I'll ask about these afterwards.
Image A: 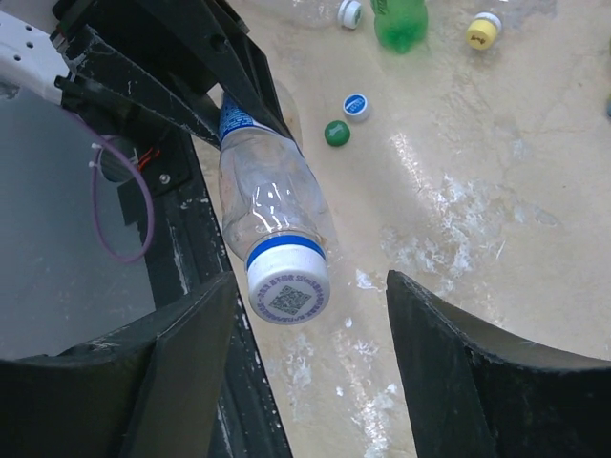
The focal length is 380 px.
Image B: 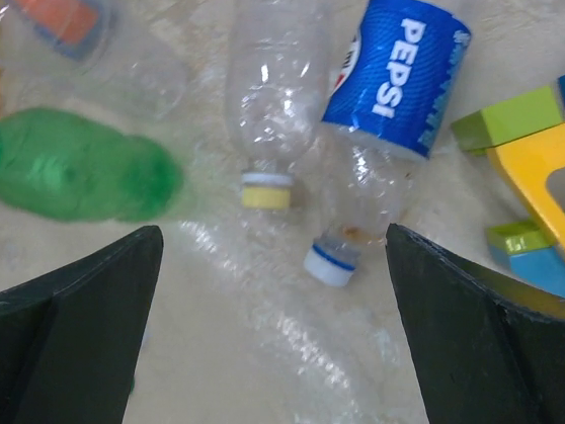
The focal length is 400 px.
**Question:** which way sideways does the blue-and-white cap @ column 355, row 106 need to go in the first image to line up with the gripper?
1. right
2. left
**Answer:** 2

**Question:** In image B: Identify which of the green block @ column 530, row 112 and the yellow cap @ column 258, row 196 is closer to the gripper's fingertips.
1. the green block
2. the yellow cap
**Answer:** 2

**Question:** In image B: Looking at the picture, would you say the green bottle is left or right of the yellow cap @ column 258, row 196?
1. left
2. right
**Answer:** 1

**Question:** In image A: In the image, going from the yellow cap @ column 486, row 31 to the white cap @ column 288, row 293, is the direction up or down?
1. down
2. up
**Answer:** 1

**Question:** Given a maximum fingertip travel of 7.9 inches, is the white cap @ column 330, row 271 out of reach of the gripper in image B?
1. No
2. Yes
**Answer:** 1

